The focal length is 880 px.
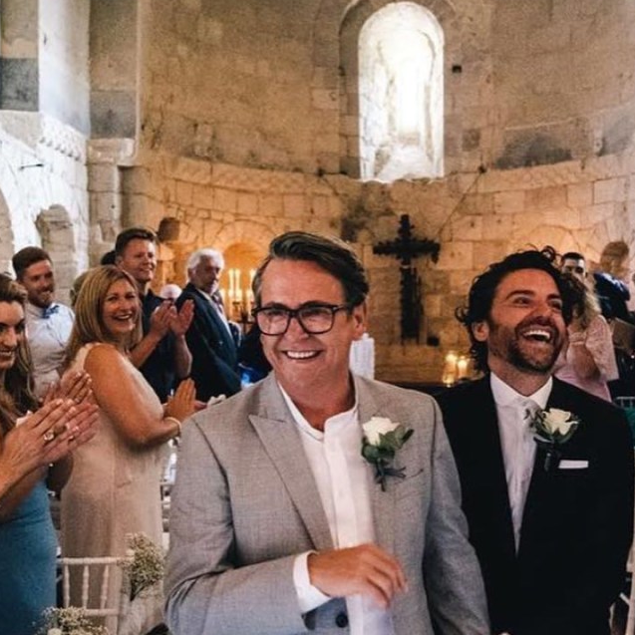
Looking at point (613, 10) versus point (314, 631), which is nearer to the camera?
point (314, 631)

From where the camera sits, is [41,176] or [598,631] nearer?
[598,631]

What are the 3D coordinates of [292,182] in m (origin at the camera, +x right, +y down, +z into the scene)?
(-0.31, -1.68, 11.00)

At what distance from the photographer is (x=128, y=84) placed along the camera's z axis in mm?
9027

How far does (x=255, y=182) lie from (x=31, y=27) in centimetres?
354

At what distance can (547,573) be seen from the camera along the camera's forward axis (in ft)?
6.15

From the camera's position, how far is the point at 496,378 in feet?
6.85

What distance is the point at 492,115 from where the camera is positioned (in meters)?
11.0

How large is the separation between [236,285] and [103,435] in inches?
288

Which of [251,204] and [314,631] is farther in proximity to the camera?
[251,204]

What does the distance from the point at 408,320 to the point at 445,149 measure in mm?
2257

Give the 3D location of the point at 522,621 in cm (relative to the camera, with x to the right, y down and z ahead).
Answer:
(42, 62, 177)

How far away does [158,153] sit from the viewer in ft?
31.1

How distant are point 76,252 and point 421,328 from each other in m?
4.58

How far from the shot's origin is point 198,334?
5.01 m

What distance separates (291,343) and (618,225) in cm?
858

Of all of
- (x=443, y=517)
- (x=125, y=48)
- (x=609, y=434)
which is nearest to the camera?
(x=443, y=517)

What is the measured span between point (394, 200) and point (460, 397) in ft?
30.6

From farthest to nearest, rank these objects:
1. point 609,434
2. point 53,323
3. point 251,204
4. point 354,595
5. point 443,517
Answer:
1. point 251,204
2. point 53,323
3. point 609,434
4. point 443,517
5. point 354,595

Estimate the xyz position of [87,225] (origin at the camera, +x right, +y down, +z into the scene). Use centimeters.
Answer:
(-229, -92, 885)

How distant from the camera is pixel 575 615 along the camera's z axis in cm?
180

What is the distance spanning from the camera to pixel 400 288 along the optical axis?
11.2 metres

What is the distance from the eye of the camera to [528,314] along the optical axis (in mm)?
2051
